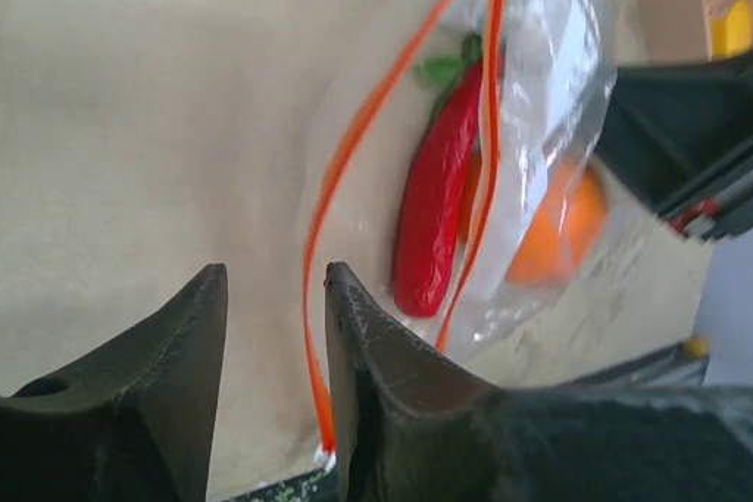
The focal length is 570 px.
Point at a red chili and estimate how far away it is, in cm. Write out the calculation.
Position in the image: (436, 190)
Opposite edges: (412, 317), (452, 94)
Size in pixels = √((452 − 412)² + (317 − 94)²) = 227 px
Physical size ≈ 11.6 cm
Depth = focal length × physical size / size in pixels = 570 × 11.6 / 227 = 29.1 cm
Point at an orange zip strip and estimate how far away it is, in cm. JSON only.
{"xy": [369, 112], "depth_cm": 27.0}
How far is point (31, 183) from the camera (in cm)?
18.4
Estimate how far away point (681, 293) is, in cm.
59.6
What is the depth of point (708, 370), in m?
0.67
